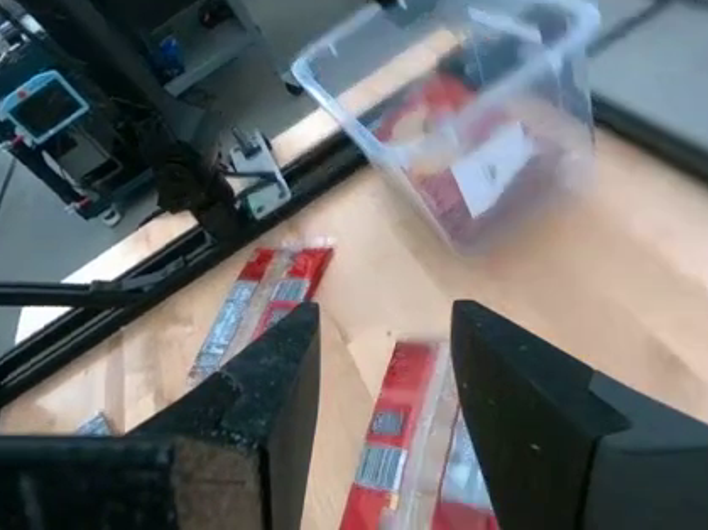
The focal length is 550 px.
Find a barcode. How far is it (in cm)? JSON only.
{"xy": [382, 456], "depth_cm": 37.4}
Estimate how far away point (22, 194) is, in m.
3.64
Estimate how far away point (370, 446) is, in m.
0.38
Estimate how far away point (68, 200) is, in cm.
274.2
